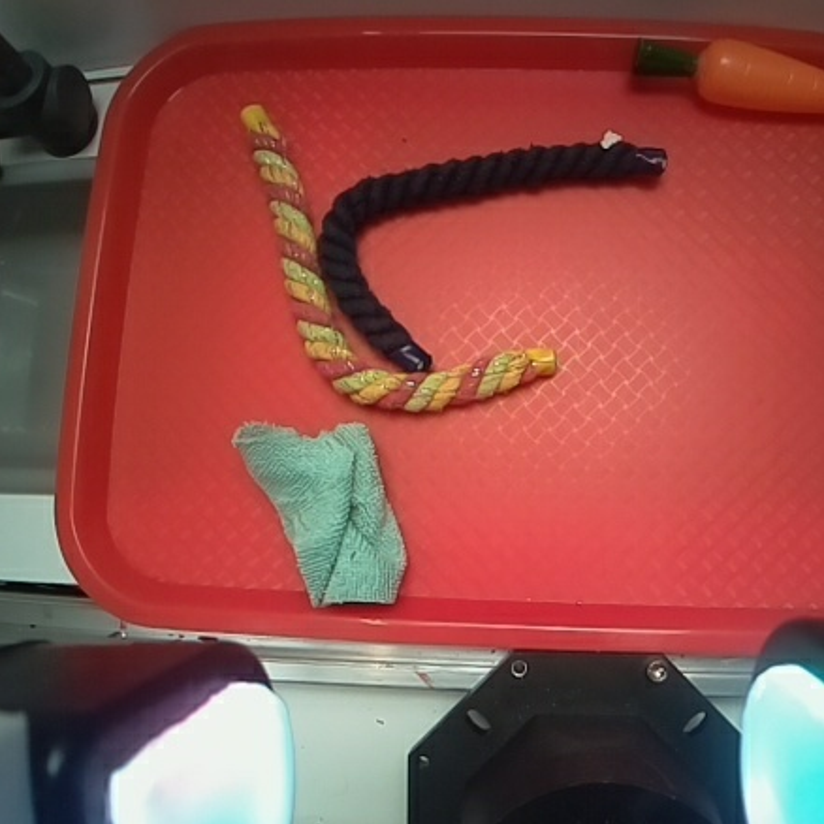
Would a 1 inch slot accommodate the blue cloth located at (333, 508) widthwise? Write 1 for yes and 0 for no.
0
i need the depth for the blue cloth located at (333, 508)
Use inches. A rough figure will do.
10 inches.
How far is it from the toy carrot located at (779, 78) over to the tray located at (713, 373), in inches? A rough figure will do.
6 inches.
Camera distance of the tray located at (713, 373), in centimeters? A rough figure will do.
28 centimeters.
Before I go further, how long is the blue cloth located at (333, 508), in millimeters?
81 millimeters.
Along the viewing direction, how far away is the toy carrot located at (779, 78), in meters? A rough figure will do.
0.27 meters.
